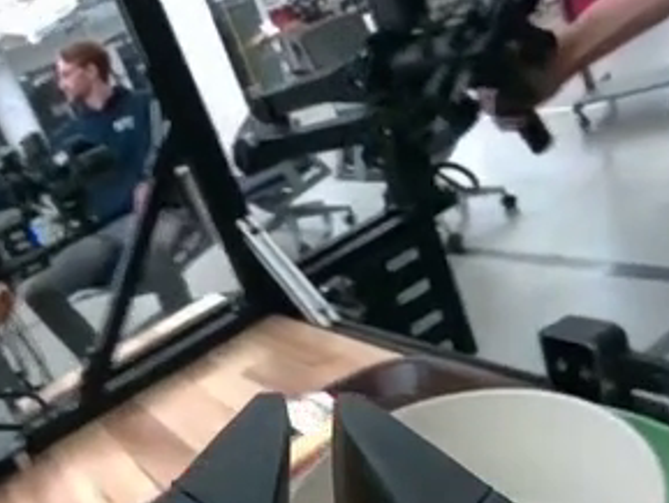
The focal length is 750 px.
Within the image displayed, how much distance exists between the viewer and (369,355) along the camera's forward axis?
66.7 cm

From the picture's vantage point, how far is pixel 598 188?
334.9 cm

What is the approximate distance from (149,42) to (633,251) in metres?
2.282

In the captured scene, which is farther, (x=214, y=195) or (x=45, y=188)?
(x=45, y=188)

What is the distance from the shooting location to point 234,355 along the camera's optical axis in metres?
0.776

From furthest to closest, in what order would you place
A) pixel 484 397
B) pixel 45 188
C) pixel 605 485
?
pixel 45 188, pixel 484 397, pixel 605 485

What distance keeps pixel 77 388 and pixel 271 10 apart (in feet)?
12.700

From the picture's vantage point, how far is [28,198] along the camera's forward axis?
198.1 centimetres

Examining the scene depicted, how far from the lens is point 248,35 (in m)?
4.286

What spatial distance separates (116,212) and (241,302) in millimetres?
1140

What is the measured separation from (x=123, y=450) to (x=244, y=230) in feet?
0.883

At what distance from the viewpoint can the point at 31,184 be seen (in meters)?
1.936

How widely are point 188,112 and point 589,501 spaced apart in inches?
21.77

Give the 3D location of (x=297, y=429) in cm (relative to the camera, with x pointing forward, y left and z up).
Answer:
(54.2, 2.8, -13.1)

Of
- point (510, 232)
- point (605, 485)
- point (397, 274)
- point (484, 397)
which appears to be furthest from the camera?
point (510, 232)

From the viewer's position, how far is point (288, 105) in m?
1.037

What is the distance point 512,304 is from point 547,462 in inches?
90.59

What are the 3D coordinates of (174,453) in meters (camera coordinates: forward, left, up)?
(0.623, 0.138, -0.173)

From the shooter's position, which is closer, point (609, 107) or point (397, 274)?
point (397, 274)

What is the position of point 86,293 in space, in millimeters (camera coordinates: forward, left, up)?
(1977, 677, -113)

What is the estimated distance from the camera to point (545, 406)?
1.229 ft

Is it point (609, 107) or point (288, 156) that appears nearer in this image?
point (288, 156)

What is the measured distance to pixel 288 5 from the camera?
4.327 m
